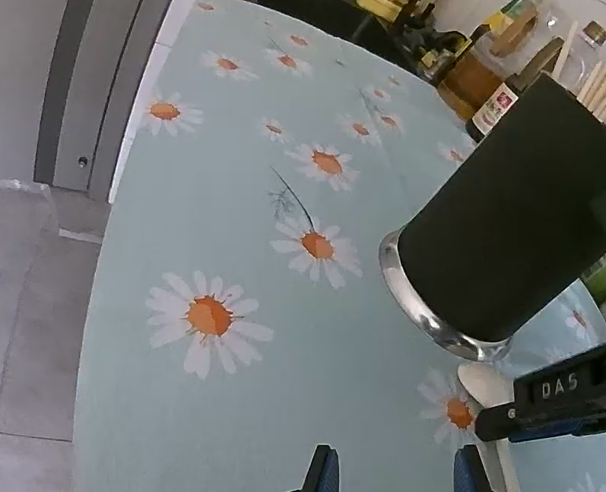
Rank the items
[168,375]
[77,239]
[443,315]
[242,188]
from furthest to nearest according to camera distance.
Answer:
[77,239] → [242,188] → [443,315] → [168,375]

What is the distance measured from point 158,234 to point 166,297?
43mm

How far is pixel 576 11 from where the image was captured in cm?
65.0

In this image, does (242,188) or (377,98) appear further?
(377,98)

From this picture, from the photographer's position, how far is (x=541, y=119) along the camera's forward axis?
8.78 inches

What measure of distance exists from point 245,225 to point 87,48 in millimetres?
1131

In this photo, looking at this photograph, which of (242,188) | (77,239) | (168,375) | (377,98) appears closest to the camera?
(168,375)

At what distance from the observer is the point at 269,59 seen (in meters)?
0.496

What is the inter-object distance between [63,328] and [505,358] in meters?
1.142

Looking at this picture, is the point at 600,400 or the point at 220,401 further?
the point at 220,401

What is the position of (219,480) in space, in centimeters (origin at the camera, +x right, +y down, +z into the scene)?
(-3.6, 8.8, 16.5)

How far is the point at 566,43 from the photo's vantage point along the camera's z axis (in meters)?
0.536

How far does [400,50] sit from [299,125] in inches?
22.34

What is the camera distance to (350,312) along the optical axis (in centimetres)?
26.7

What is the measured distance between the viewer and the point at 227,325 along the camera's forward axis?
0.730ft

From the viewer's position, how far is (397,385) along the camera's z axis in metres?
0.242

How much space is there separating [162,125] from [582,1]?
73.6cm

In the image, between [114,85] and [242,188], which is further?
[114,85]

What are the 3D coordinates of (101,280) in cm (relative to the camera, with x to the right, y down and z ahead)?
(-9.6, 1.2, 20.9)

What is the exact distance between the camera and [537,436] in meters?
0.223

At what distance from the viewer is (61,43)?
1.071 metres

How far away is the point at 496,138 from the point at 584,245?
80 millimetres

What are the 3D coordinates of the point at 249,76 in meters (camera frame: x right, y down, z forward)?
(-0.057, -0.167, 0.441)
